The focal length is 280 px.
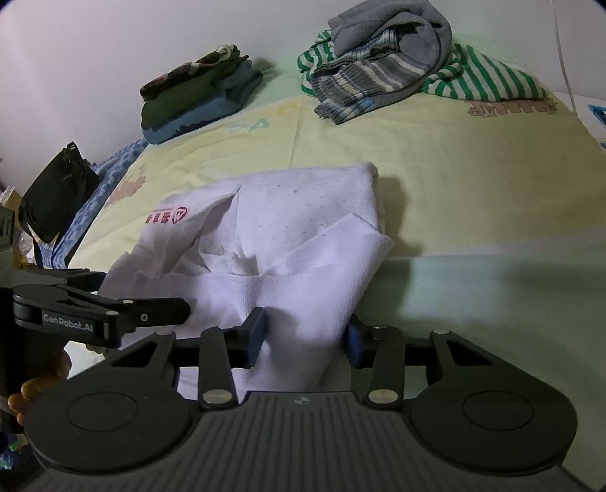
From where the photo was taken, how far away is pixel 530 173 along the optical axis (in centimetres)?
17.2

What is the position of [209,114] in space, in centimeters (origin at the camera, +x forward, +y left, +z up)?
(44.1, 16.9, 23.6)

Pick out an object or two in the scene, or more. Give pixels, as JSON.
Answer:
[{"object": "black pouch", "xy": [57, 197]}]

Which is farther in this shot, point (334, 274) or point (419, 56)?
point (419, 56)

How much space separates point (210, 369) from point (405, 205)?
0.590 feet

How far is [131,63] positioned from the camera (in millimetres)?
530

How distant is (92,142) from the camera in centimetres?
76.5

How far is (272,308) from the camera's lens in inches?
5.69

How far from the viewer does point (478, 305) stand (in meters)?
0.139

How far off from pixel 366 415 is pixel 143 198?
0.436 meters

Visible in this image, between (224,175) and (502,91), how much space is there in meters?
0.346

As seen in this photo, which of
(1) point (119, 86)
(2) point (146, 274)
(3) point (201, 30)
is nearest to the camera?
(2) point (146, 274)

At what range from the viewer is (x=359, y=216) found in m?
0.169

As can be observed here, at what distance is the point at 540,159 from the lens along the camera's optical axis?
17.5 cm

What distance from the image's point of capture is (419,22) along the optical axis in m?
0.244

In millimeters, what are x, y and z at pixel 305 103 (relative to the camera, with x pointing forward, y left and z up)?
(369, -1, 207)

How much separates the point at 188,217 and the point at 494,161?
0.270 meters

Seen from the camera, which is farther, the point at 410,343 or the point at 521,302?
the point at 521,302
